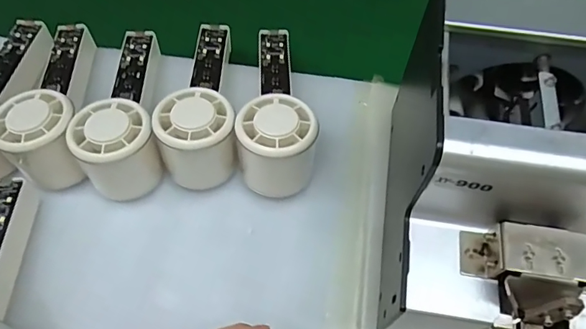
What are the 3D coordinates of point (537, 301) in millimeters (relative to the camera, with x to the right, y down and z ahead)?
(124, 69, 228)

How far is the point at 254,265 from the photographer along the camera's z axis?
32.7cm

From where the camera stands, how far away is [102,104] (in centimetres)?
33.0

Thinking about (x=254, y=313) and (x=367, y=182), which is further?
(x=367, y=182)

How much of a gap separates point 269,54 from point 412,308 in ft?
0.783

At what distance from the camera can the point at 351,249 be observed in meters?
0.324

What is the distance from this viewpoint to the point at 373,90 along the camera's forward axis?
1.282ft

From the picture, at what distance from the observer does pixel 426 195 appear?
250 millimetres

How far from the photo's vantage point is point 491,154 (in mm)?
201

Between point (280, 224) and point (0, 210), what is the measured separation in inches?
7.78

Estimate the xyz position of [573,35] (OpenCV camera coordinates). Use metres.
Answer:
(0.148, -0.069, 0.239)

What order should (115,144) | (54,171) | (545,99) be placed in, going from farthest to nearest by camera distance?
(54,171) > (115,144) > (545,99)

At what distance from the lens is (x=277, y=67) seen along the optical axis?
37.2 cm

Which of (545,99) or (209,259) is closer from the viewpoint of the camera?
(545,99)

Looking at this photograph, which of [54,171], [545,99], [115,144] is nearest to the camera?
[545,99]

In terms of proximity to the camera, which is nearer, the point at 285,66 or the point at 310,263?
the point at 310,263

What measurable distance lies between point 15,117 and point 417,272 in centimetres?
29.0

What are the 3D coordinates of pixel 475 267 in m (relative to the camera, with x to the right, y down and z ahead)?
(0.097, 0.055, 0.241)

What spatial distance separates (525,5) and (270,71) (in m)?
0.190

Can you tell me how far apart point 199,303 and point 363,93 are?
0.217 m

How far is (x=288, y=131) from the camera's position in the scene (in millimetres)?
306

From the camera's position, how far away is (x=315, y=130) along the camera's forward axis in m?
0.310
